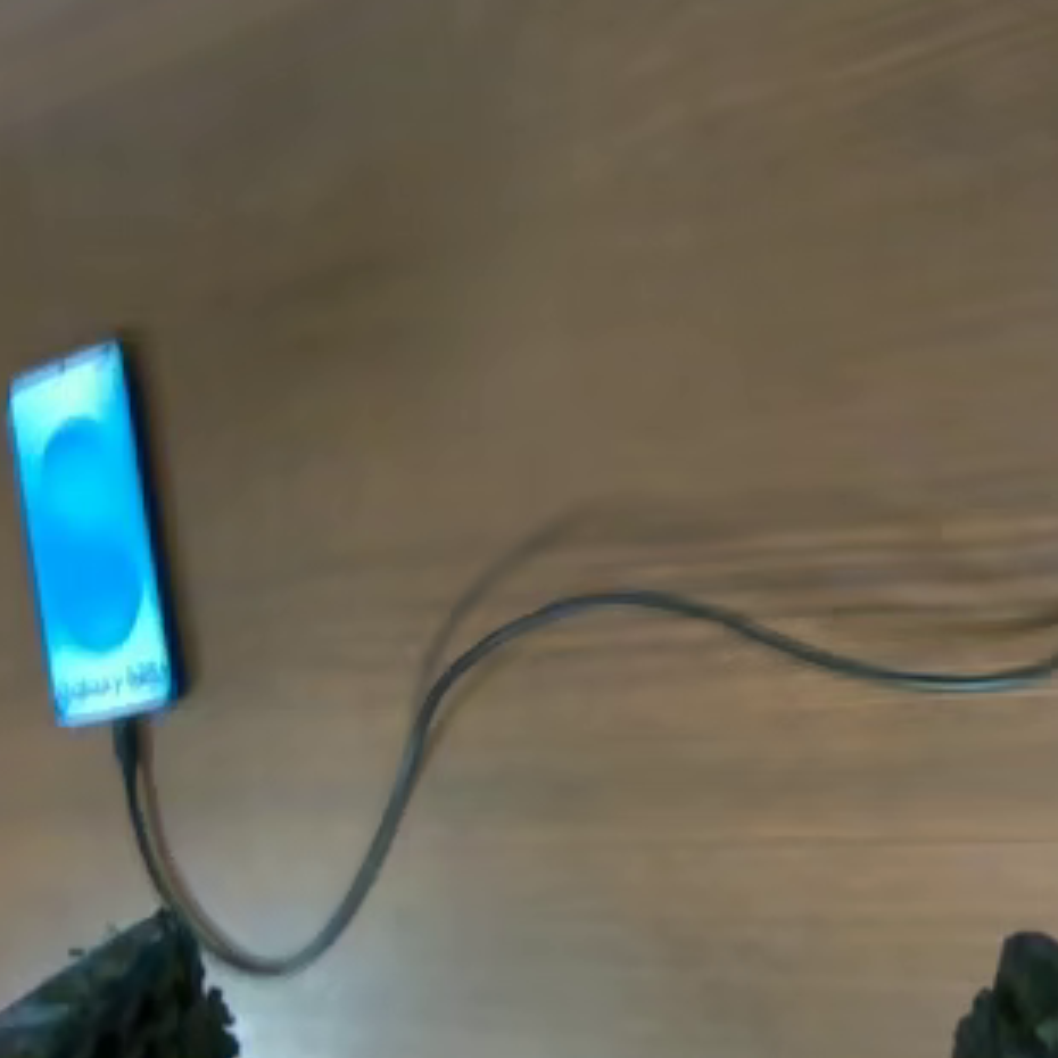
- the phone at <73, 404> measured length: 16.2 centimeters
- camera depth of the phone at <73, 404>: 49.1 centimeters
